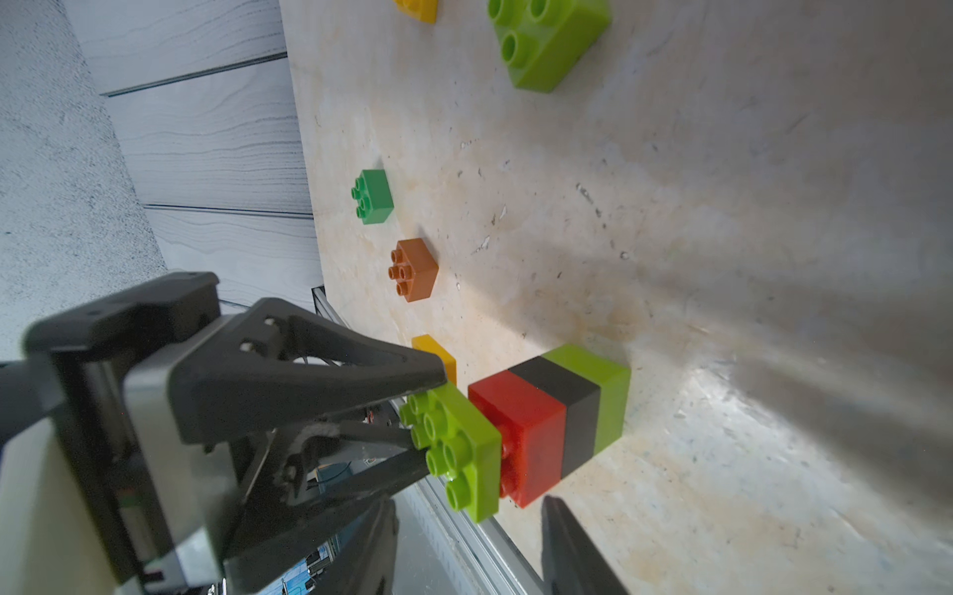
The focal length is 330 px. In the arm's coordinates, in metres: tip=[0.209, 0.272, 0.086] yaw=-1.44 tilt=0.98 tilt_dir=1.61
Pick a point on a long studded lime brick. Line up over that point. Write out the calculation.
Long studded lime brick: pixel (451, 428)
Going straight down, the gripper lands at: (536, 466)
Gap right in the image ≈ -0.021 m
Gap up in the image ≈ 0.008 m
Image right, in the arm's axes = (cos(yaw), sin(yaw)) = (cos(-1.44), sin(-1.44)) = (0.130, -0.991)
Image up, in the arm's axes = (-sin(yaw), cos(yaw)) = (0.991, 0.130)
Move = gap right × image right + gap up × image up = -0.021 × (0.130, -0.991) + 0.008 × (0.991, 0.130) = (0.005, 0.022) m
New position = tip + move = (0.209, 0.272) + (0.005, 0.022) = (0.214, 0.294) m
Distance to move = √(0.005² + 0.022²) = 0.023 m
Lined up before moving (within 0.02 m)? 0.023 ≥ 0.02, so no
